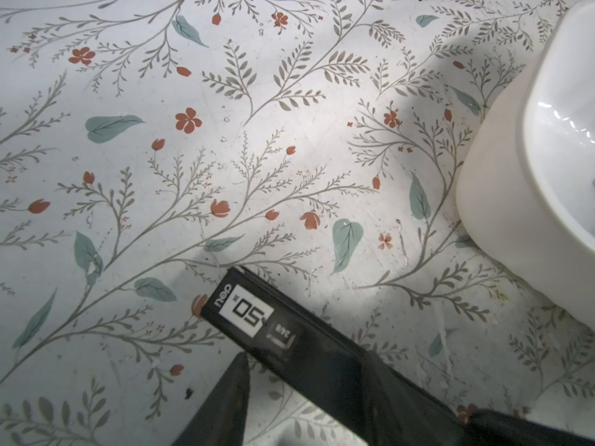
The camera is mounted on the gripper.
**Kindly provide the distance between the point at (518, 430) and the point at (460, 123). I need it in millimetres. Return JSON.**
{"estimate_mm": 184}

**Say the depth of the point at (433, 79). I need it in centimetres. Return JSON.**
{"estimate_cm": 19.8}

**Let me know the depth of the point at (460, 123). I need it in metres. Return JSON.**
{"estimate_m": 0.190}

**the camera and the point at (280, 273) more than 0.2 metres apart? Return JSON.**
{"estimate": false}

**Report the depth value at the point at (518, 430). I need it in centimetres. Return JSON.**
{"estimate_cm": 7.9}

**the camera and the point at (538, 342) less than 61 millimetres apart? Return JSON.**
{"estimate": false}

